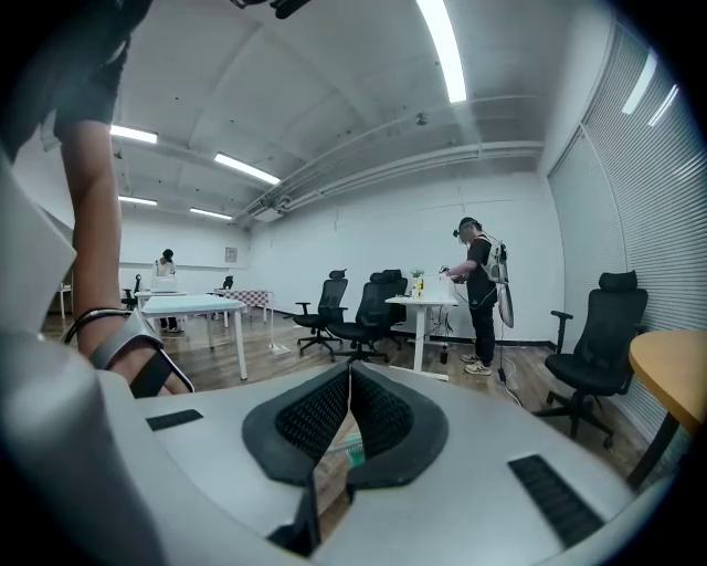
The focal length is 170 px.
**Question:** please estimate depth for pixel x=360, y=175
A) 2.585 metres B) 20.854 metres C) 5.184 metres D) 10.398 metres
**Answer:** A)

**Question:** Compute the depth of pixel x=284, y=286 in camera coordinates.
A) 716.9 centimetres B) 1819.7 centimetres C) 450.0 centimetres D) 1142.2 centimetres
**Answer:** C)

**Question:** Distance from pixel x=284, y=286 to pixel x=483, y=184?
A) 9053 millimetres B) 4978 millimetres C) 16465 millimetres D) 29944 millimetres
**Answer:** B)

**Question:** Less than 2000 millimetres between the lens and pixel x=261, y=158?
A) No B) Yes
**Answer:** A)

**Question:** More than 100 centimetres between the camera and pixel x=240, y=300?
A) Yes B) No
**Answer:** A)

